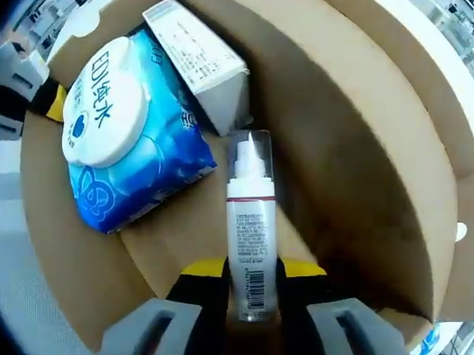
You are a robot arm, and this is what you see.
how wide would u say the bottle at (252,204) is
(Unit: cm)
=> Roughly 2.5 centimetres
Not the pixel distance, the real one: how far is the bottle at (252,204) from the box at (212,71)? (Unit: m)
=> Roughly 0.068 metres
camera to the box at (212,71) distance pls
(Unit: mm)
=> Roughly 69 millimetres
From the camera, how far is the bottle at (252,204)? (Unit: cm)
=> Roughly 9.7 centimetres
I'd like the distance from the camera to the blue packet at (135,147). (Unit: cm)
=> Roughly 7.7 centimetres
